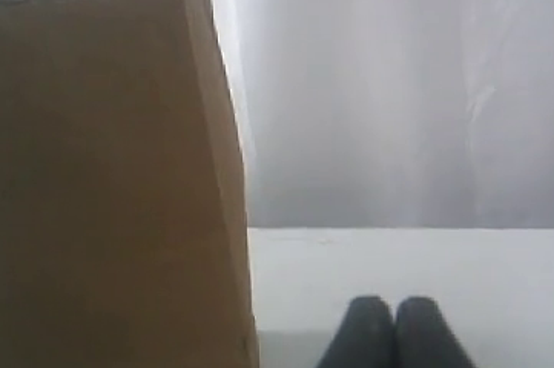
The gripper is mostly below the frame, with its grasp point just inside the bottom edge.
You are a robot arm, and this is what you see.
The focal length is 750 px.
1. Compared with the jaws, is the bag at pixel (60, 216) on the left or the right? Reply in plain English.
From what I can see, left.
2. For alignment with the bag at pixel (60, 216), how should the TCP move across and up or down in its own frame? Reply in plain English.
The gripper should go 16.3 cm left and 9.4 cm down.
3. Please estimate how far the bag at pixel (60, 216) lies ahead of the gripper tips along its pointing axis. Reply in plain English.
Still 25.8 cm.
